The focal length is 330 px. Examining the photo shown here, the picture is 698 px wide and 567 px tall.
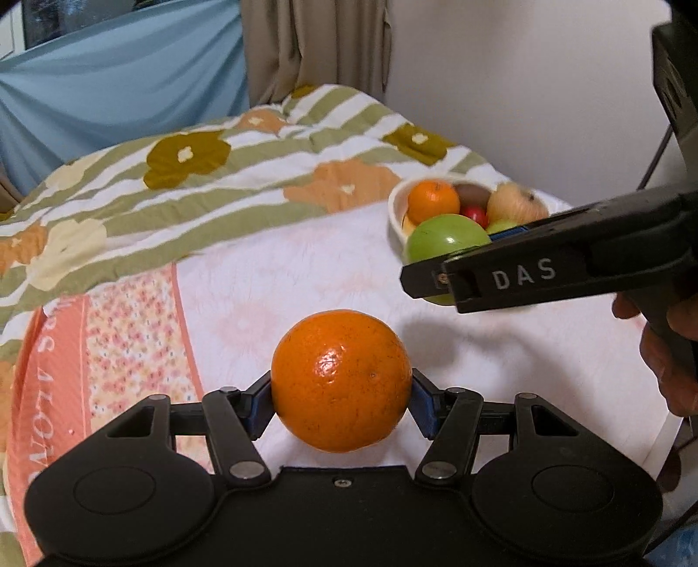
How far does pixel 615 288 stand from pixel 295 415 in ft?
0.369

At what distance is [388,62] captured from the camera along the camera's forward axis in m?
1.159

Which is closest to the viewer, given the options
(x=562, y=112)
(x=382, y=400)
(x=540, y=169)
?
(x=382, y=400)

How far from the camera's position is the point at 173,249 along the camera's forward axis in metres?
0.586

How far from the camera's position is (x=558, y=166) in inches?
30.99

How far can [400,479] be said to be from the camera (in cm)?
6.0

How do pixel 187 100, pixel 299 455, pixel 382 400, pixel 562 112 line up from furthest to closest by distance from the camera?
pixel 187 100 → pixel 562 112 → pixel 299 455 → pixel 382 400

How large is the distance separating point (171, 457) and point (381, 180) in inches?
29.83

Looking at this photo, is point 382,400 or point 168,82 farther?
point 168,82

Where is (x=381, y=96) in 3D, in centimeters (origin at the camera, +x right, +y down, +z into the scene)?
(17.5, -96.4, 129.3)

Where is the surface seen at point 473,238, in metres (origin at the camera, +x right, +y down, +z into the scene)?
(0.068, -0.033, 0.159)

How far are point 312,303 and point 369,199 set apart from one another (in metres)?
0.484

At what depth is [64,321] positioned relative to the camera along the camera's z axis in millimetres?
240

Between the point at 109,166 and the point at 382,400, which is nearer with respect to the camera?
the point at 382,400

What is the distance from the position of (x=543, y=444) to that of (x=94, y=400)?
294 mm

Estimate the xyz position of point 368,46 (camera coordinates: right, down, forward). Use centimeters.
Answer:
(11.1, -112.4, 109.9)

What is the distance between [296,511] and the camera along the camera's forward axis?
0.164 ft

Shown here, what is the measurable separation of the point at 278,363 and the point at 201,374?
0.457 ft

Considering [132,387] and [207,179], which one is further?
[207,179]

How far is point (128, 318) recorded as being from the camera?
25.7 centimetres

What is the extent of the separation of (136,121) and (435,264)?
143.8cm

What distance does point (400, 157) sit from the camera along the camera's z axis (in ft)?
2.631

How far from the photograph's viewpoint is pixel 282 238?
1.094 ft
